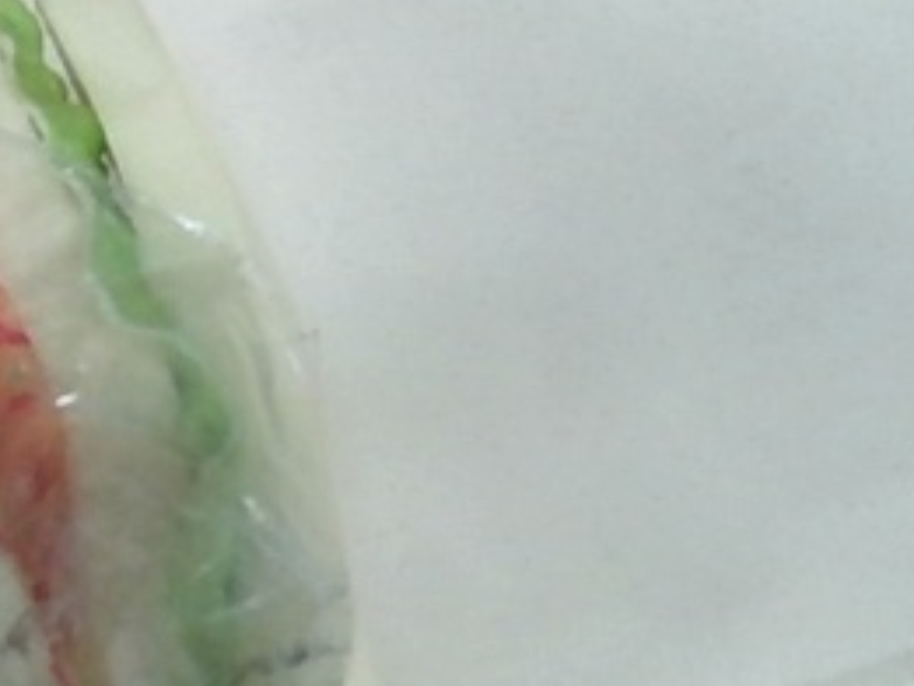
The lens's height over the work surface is twenty-eight centimetres.
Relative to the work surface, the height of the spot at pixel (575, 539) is zero centimetres.
